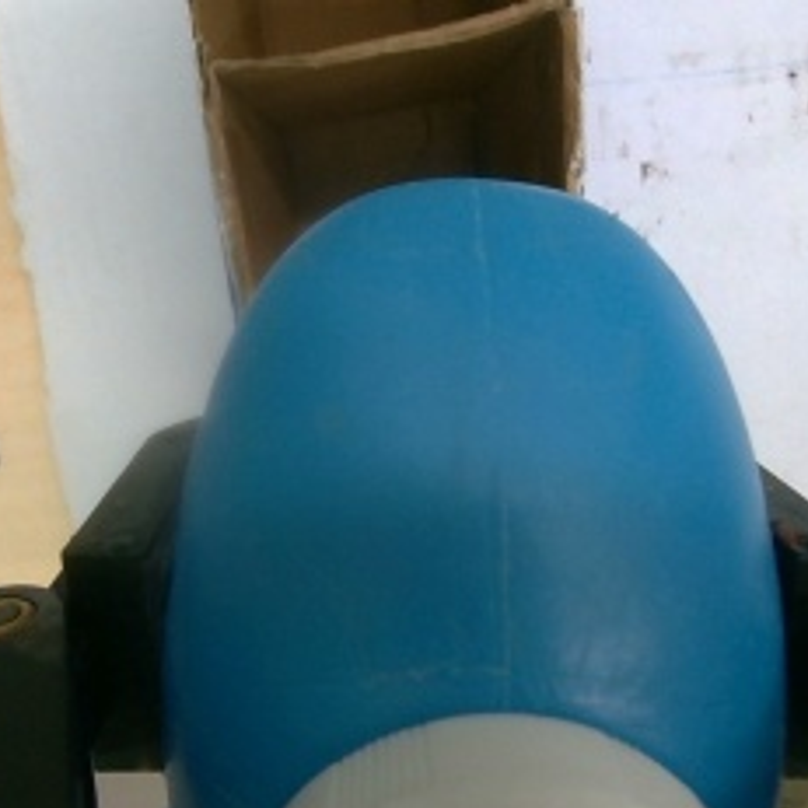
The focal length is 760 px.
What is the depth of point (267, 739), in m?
0.062
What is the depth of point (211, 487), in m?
0.074
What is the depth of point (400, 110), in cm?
35.4
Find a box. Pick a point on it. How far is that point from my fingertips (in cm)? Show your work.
Where the fingertips would meet: pixel (421, 471), depth ≈ 11.4 cm
Box: pixel (386, 127), depth ≈ 36.0 cm
Forward = object depth - fingertip depth = 36.0 - 11.4 = 24.6 cm
Right of the fingertips ≈ 0.5 cm
Down from the fingertips ≈ -14.7 cm
Straight-line distance = √(forward² + right² + down²) = √(24.6² + 0.5² + (-14.7)²) = 28.7 cm
